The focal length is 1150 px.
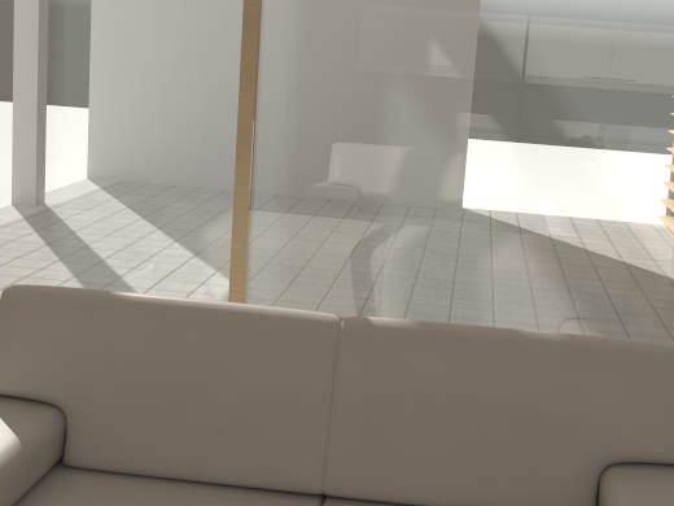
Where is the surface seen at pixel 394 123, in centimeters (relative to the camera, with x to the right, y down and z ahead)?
(18, -40, 355)

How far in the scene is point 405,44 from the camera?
11.5ft

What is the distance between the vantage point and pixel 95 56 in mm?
3659

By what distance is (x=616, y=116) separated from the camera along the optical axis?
3.46 m

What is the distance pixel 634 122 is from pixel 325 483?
58.7 inches

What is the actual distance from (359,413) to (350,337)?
19 centimetres

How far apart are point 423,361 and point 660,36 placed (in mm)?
1322

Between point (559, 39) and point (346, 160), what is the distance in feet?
2.44

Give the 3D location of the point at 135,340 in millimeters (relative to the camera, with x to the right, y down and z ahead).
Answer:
(-504, 219, 2886)

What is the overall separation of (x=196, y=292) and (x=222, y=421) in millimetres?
991

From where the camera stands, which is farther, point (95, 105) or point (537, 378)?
point (95, 105)

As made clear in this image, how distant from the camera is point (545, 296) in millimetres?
3589

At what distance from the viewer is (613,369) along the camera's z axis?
277 centimetres

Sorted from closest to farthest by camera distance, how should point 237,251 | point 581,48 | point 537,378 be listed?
1. point 537,378
2. point 581,48
3. point 237,251

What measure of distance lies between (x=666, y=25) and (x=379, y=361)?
1.41 meters

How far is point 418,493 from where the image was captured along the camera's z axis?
108 inches

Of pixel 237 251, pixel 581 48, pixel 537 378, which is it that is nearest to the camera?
pixel 537 378

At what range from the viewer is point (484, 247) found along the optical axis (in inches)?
141

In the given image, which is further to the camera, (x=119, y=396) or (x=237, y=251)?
(x=237, y=251)

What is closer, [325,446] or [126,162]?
[325,446]

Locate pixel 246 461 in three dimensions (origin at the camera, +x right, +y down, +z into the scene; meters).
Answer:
(-0.22, 0.51, 2.80)

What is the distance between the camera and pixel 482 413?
109 inches

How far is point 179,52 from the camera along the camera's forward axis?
3624mm
